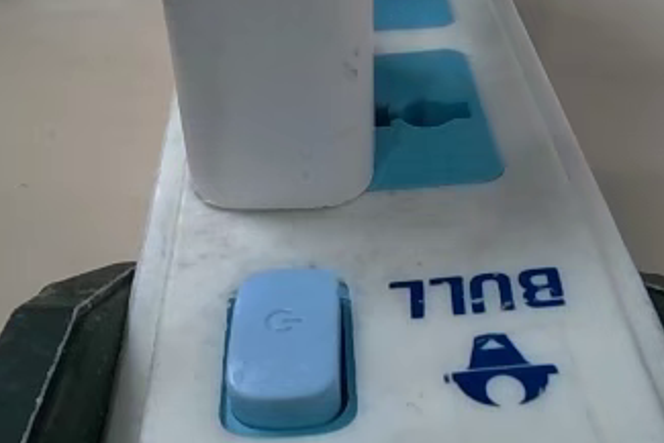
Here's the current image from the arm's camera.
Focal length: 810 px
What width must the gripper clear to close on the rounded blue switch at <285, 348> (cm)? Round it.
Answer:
Approximately 1 centimeter.
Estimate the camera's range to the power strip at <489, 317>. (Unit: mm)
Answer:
Approximately 80 millimeters.
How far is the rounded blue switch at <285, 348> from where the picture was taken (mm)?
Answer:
Approximately 75 millimeters.
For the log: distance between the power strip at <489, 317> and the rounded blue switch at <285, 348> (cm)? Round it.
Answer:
Approximately 2 centimeters.
